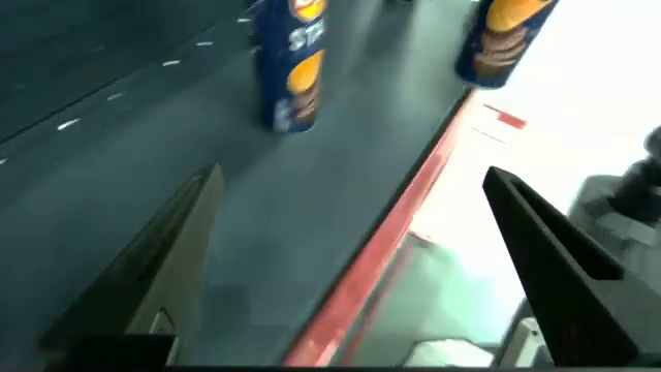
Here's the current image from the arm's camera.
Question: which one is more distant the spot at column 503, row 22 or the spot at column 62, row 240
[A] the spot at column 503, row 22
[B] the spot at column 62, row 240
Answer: A

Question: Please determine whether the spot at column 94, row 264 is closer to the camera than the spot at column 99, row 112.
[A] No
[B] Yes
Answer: B

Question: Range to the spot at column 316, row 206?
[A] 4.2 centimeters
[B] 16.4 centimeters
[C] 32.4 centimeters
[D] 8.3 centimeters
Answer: C

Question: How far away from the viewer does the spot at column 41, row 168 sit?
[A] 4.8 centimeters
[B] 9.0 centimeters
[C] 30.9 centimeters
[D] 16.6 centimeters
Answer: C

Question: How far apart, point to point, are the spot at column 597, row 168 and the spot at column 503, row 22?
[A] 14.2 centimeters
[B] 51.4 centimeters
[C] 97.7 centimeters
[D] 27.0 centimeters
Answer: B

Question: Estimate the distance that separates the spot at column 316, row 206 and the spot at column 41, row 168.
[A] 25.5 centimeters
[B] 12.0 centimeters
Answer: A

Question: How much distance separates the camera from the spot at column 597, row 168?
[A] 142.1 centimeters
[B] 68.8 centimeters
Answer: B

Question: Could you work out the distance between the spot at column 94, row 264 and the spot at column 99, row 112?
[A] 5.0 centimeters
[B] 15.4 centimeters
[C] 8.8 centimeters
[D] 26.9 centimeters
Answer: B

